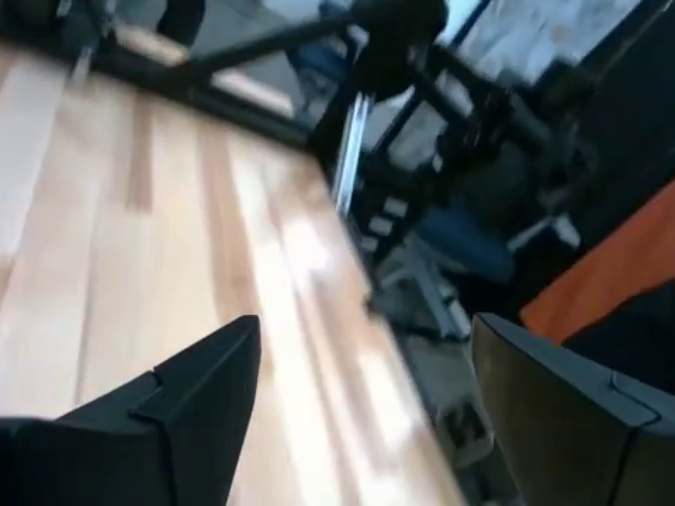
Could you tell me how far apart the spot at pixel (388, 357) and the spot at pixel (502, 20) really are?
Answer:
8.7 ft.
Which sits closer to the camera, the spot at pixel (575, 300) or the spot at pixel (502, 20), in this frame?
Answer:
The spot at pixel (575, 300).
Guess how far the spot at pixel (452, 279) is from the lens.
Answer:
7.2 ft.
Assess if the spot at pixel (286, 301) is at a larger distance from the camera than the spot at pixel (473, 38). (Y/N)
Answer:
N.
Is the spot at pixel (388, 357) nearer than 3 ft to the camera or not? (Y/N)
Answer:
Y.
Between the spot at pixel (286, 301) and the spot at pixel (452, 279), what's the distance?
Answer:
6.2 ft.
